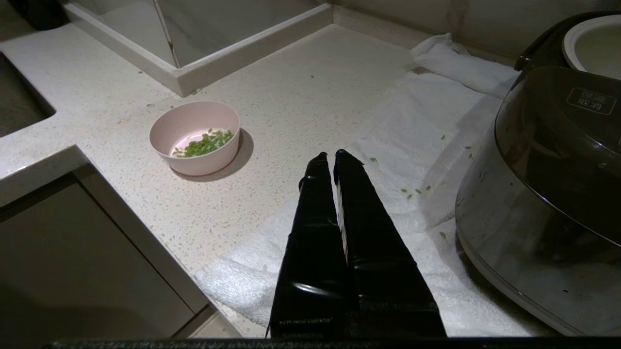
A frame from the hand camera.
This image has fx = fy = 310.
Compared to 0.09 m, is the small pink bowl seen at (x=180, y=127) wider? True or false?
true
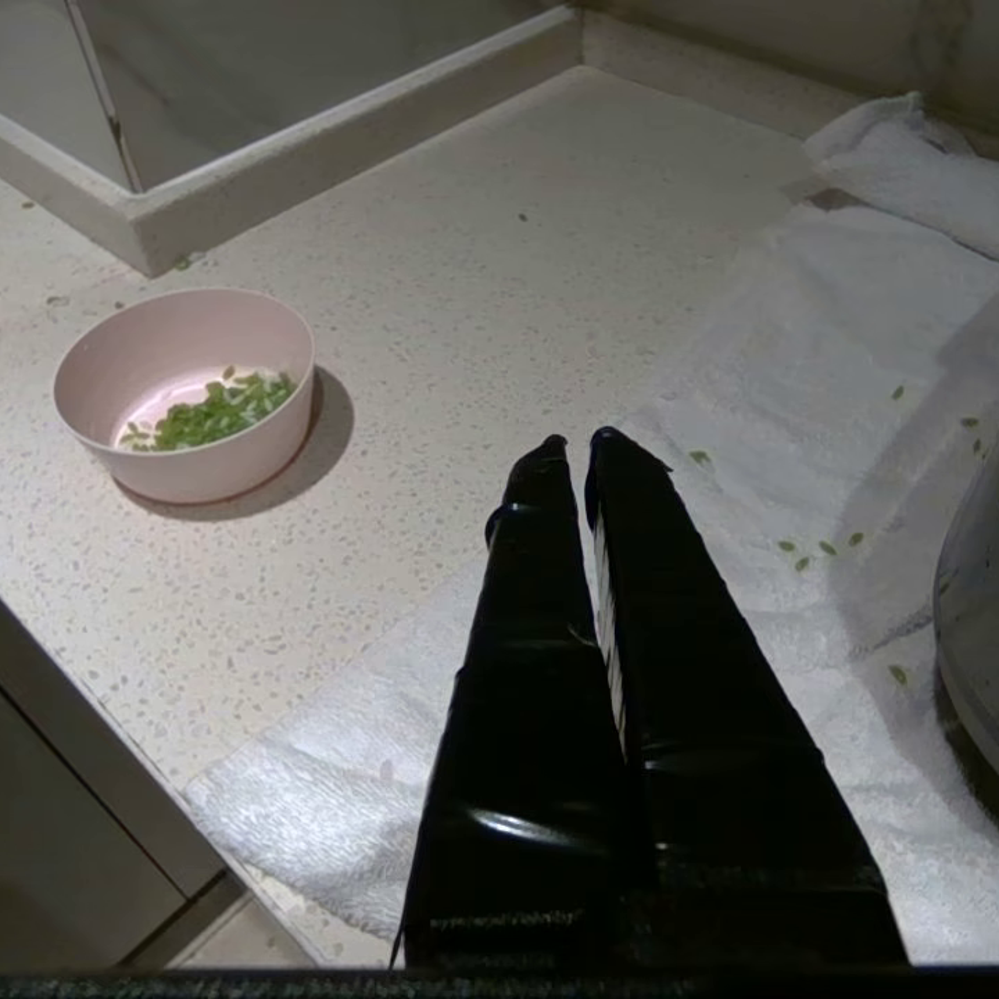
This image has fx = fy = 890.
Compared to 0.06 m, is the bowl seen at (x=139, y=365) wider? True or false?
true
